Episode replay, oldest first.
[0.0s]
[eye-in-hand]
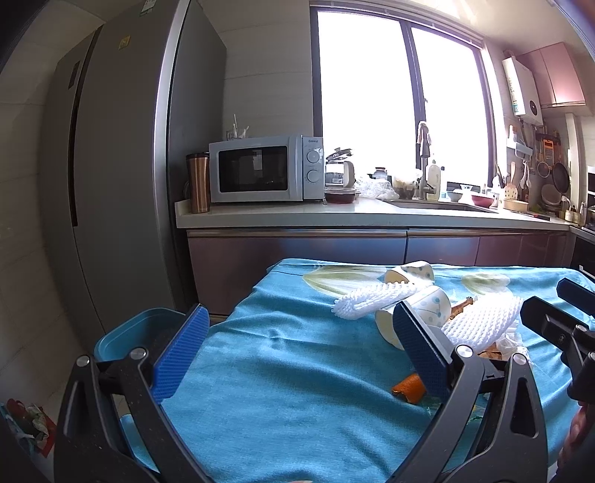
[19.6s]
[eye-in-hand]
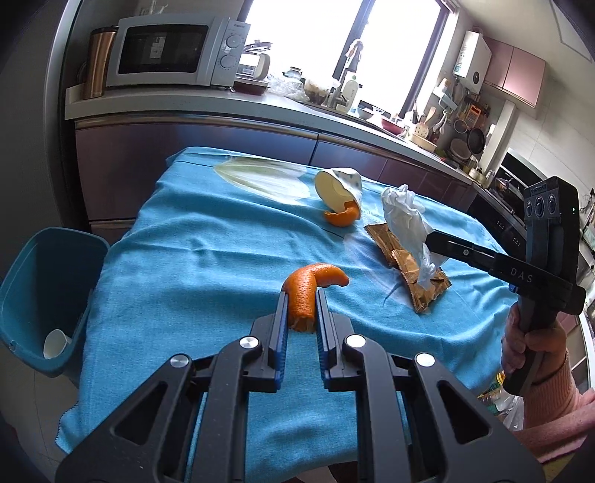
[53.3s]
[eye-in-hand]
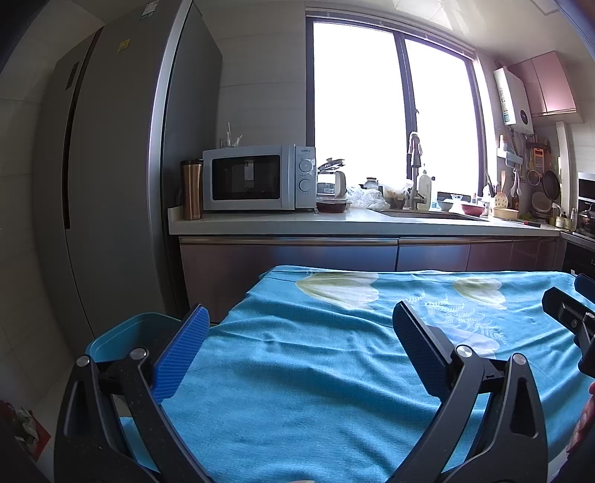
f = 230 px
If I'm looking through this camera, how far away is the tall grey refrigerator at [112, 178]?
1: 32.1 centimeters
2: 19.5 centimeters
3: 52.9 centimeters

3

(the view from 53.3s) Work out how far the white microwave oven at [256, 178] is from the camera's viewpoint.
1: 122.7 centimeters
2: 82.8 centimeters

2

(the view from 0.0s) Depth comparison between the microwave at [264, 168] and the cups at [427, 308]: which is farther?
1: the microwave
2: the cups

1

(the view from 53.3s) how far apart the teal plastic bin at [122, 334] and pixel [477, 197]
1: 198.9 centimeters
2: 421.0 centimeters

1

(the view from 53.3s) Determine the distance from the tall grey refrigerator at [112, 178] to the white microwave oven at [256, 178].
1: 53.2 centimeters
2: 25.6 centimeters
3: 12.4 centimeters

1

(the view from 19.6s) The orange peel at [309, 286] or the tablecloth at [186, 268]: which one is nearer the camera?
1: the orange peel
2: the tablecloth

1

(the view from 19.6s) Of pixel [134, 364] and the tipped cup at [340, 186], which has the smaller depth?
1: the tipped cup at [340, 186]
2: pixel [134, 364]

2

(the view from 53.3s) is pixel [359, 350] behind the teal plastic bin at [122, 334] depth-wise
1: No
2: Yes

1

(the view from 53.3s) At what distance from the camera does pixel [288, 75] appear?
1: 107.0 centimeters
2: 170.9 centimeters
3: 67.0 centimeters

1

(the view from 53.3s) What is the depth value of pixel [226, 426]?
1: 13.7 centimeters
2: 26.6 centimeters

1

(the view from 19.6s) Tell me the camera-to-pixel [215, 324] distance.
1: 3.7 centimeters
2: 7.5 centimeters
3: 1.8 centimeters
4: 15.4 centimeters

4

